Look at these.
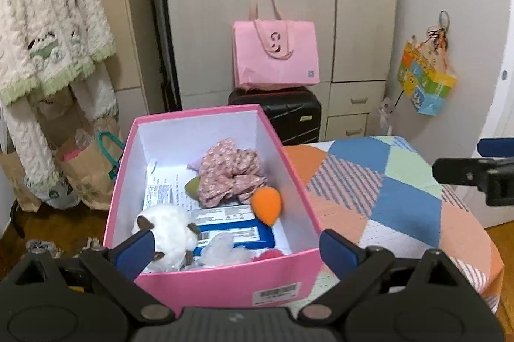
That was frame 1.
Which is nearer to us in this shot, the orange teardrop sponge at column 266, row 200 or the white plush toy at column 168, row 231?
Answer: white plush toy
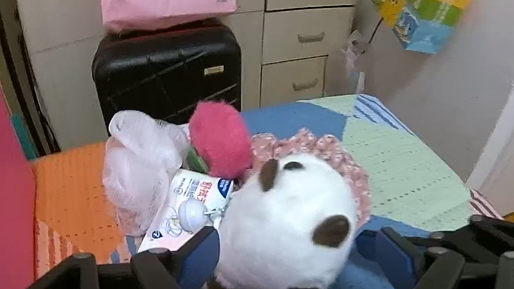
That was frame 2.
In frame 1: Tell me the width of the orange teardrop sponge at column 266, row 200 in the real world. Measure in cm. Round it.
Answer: 5
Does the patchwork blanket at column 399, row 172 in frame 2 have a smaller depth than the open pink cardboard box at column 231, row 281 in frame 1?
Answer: no
